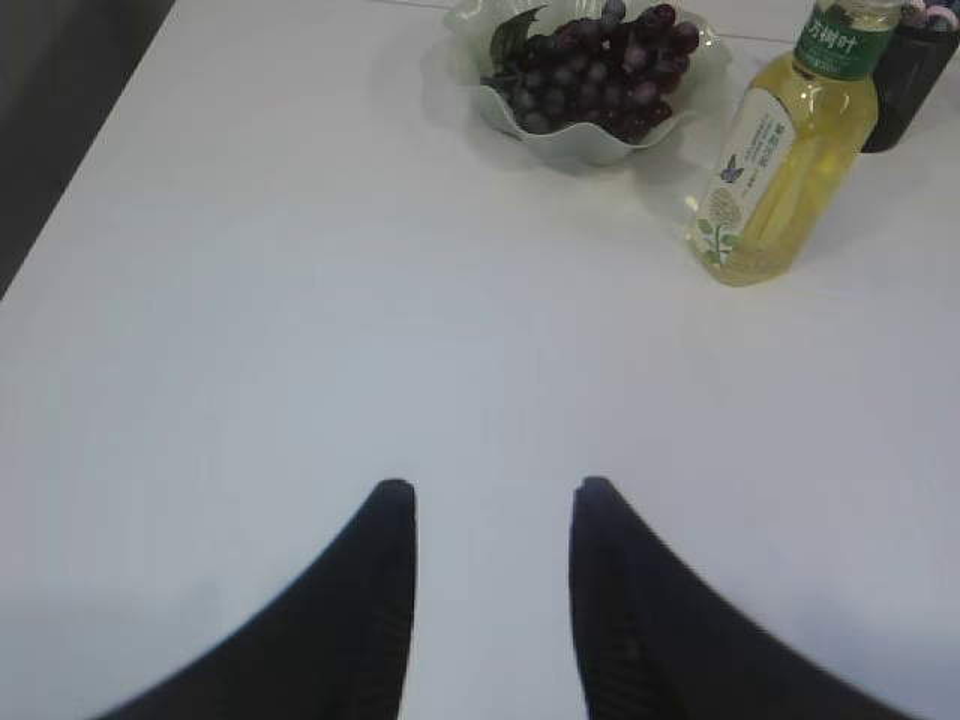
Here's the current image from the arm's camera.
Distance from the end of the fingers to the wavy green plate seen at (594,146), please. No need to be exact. roughly 430 mm
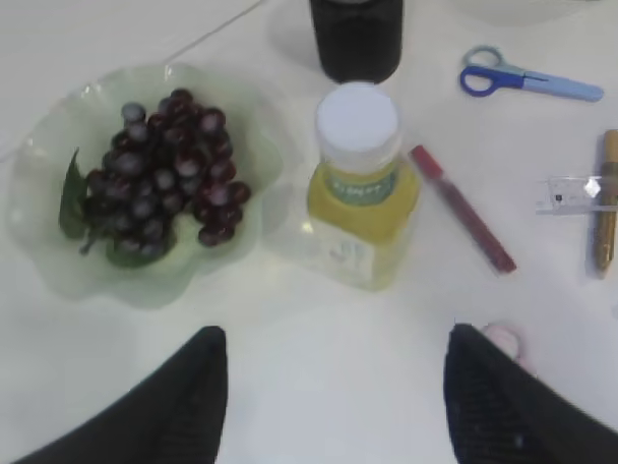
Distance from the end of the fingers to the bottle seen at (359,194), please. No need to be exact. roughly 146 mm
